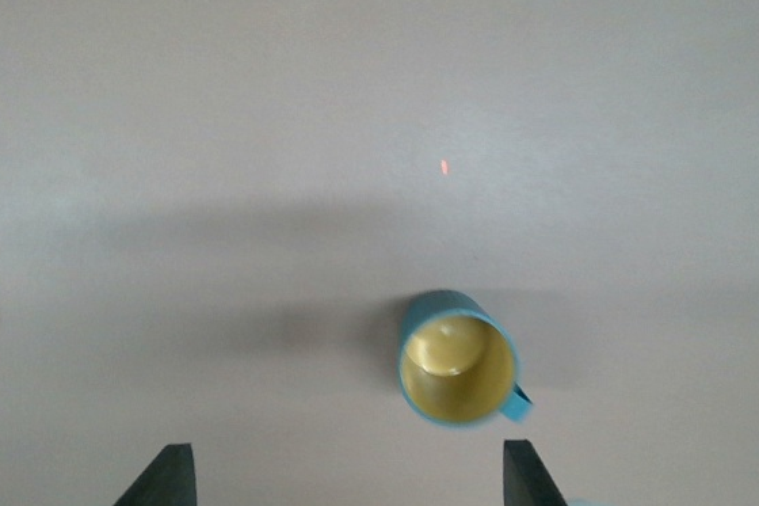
What's the remaining forward stroke to the cup seen at (457, 375)? Tell me briefly.
=> Close to 267 mm.
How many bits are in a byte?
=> Eight
Is the cup seen at (457, 375) located at the right of the gripper, in this picture? Reply YES or NO.
=> YES
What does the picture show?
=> A blue mug with a yellow inside sits on a plain grey surface, with two dark gripper fingers at the bottom edge and a tiny orange-pink mark on the surface.
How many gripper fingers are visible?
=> Two
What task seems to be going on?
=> Probably picking up a mug
